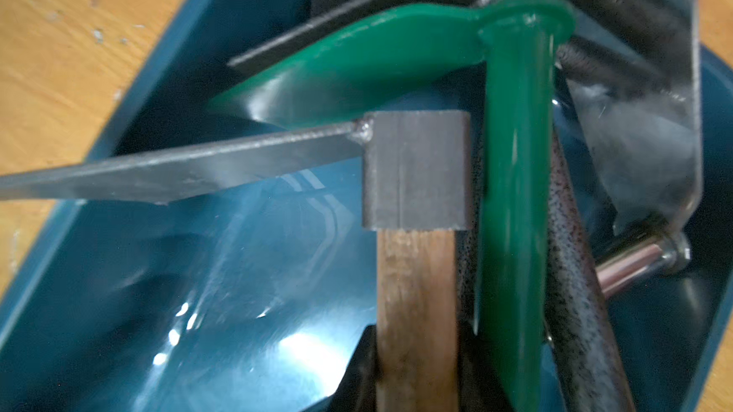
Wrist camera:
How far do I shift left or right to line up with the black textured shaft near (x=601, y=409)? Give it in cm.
right: 5.9
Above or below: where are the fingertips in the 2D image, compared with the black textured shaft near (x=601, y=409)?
above
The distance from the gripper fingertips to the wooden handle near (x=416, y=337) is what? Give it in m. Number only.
0.031
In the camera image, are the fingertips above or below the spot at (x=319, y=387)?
above
